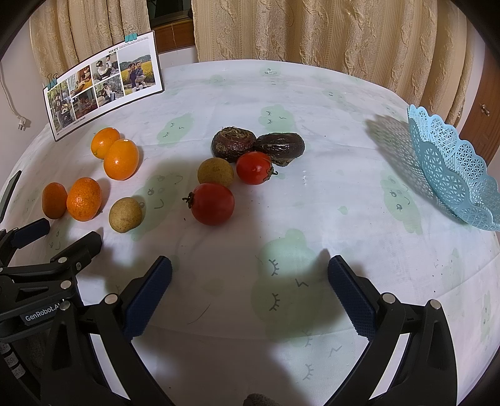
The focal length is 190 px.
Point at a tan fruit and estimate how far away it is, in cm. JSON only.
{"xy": [216, 172], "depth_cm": 13.5}
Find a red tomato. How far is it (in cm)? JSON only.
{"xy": [213, 204], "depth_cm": 11.7}
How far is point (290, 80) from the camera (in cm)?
31.1
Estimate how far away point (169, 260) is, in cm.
10.7
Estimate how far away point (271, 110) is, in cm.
23.0
